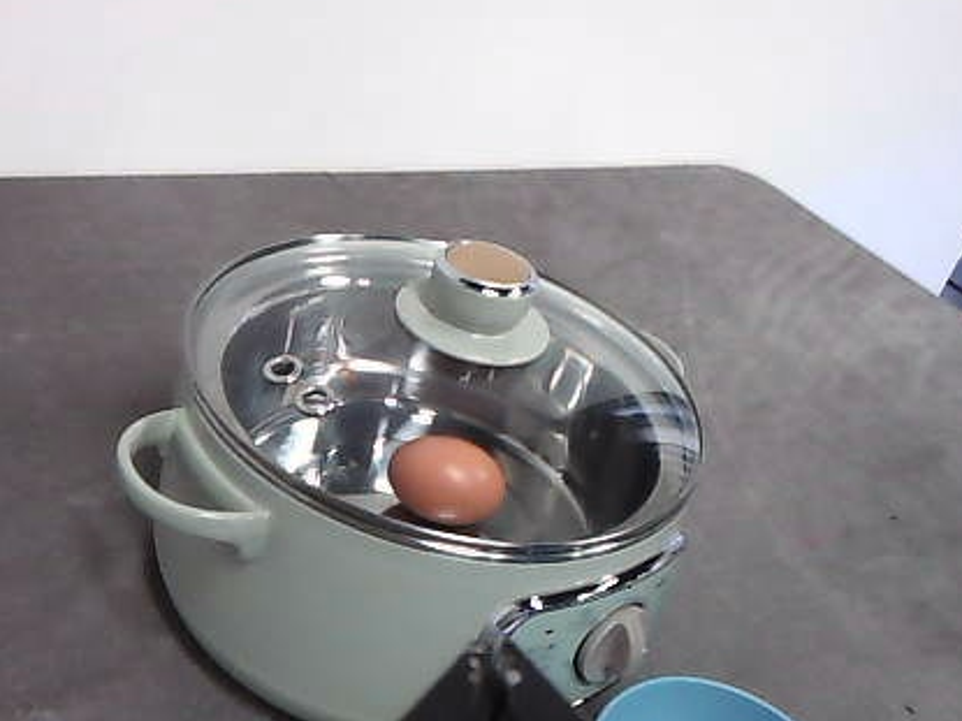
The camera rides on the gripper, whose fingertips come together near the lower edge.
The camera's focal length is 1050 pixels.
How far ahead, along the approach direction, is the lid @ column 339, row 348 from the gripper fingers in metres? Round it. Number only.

0.40

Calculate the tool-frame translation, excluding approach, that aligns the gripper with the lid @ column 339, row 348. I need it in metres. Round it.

0.08 to the left; 0.06 down

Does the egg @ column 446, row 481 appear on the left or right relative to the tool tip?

left

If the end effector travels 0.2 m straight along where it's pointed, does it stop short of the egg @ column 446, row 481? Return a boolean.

True

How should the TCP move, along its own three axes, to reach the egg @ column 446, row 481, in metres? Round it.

0.02 to the left; 0.12 down; 0.38 forward

